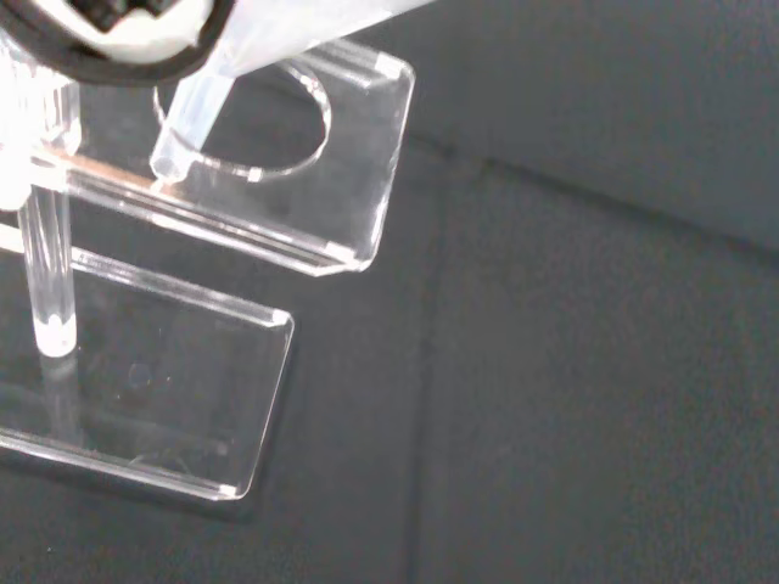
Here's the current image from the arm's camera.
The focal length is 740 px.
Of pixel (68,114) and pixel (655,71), pixel (68,114) is higher.
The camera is 33.4 cm above the work surface.
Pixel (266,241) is 18.3 cm above the work surface.
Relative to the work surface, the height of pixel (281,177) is 18.7 cm.
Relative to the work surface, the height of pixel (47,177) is 17.9 cm.
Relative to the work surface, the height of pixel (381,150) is 18.9 cm.
